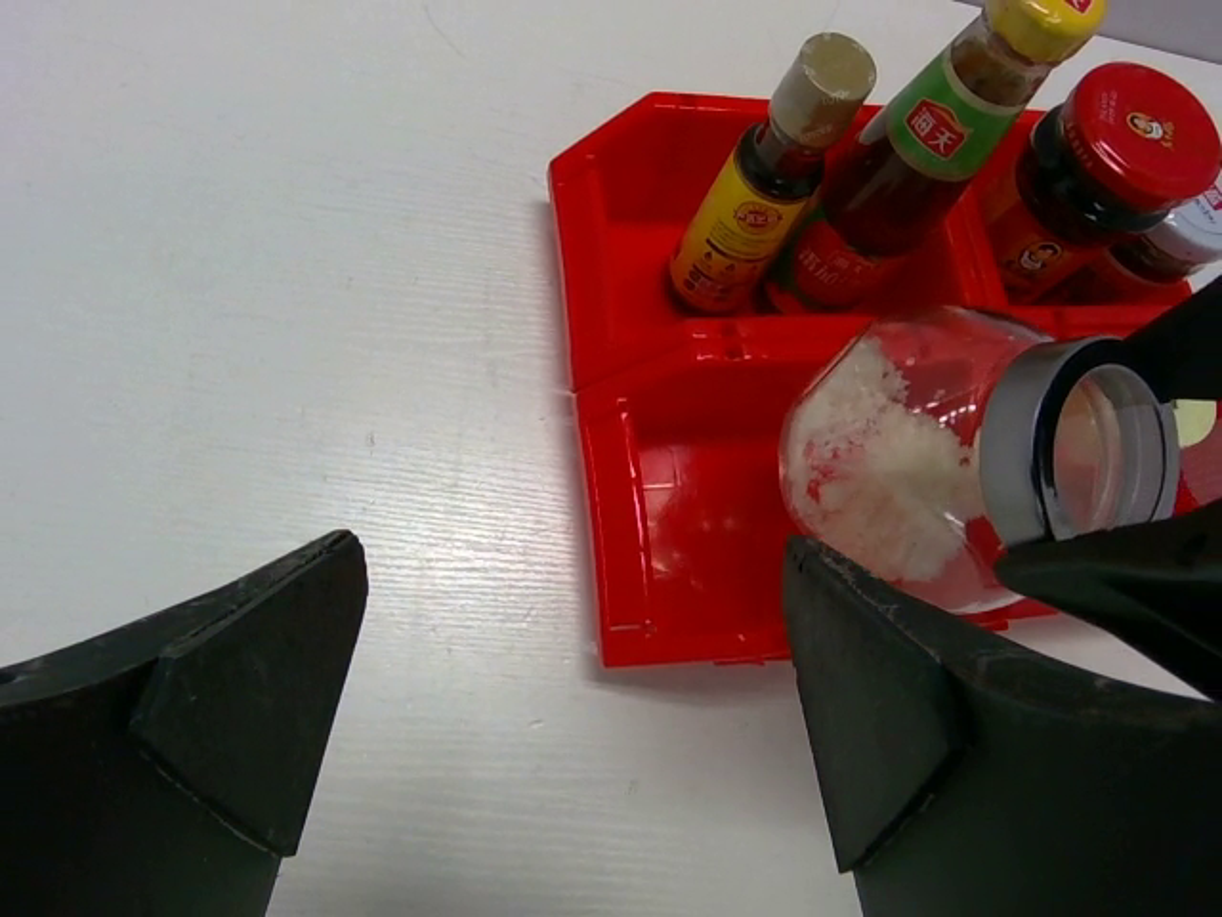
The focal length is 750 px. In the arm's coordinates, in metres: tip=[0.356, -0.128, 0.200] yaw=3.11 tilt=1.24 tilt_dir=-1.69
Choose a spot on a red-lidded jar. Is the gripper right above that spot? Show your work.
Red-lidded jar: at (1131, 148)
Spot straight below the gripper: (490, 647)
Offset right in the picture ≈ 0.224 m
Offset up in the picture ≈ 0.177 m
Picture right, in the arm's axes = (cos(yaw), sin(yaw)) = (cos(3.11), sin(3.11)) = (-1.000, 0.032)
Picture up, in the arm's axes = (-sin(yaw), cos(yaw)) = (-0.032, -1.000)
Move = offset right * picture right + offset up * picture up = 0.224 * (-1.000, 0.032) + 0.177 * (-0.032, -1.000) = (-0.230, -0.170) m
New position = tip + move = (0.356, -0.128) + (-0.230, -0.170) = (0.126, -0.298) m
Distance to move = sqrt((-0.230)^2 + (-0.170)^2) = 0.286 m
Lined up (within 0.02 m)? 0.286 >= 0.02, so no
